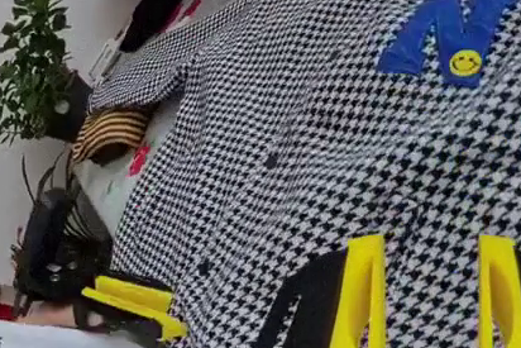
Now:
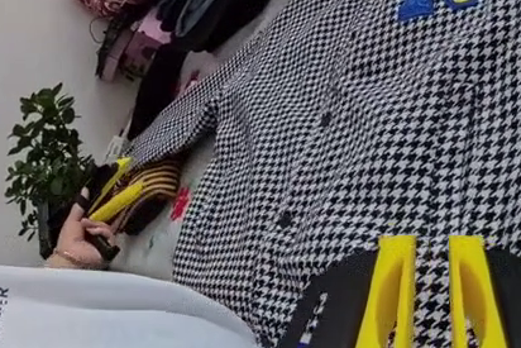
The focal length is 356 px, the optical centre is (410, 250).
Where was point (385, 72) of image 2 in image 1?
[341, 132]
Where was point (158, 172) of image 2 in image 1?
[125, 118]
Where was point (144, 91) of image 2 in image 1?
[145, 5]
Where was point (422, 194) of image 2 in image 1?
hidden
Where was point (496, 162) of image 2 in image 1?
[406, 328]
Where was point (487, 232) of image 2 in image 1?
out of view
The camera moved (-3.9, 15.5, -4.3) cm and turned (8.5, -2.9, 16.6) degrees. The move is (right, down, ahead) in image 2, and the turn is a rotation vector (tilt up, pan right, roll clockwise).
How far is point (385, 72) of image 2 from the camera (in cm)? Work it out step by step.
Same point in image 1: (341, 132)
Lens distortion: too large to triangulate
Estimated depth ≈ 36.8 cm
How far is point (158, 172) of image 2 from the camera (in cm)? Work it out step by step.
Same point in image 1: (125, 118)
Lens distortion: too large to triangulate
Estimated depth ≈ 61.7 cm
